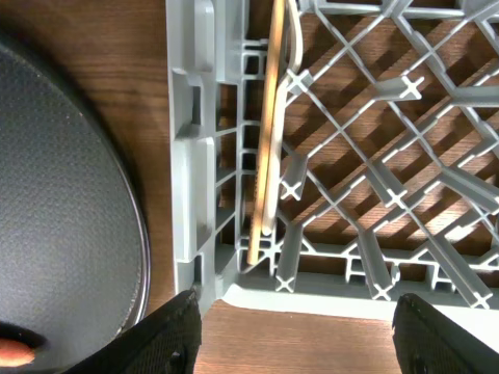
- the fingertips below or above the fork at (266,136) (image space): below
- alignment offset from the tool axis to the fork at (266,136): left 2.1 cm, up 0.8 cm
